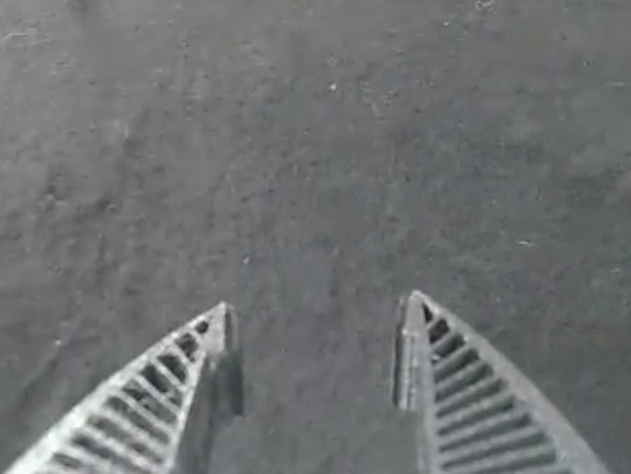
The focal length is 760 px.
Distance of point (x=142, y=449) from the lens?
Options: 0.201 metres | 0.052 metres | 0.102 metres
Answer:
0.102 metres
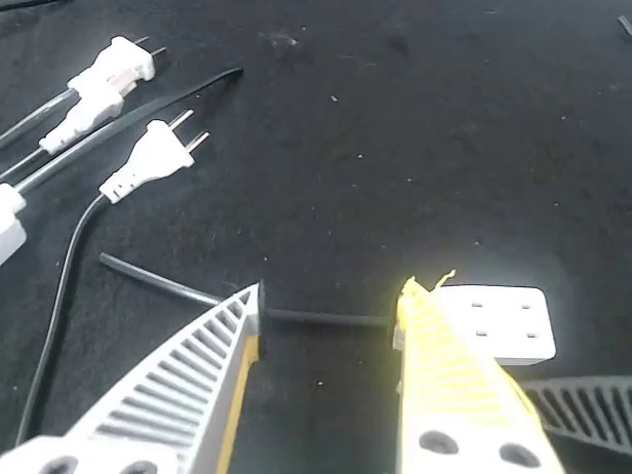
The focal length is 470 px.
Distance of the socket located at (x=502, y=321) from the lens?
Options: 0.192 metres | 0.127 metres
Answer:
0.192 metres
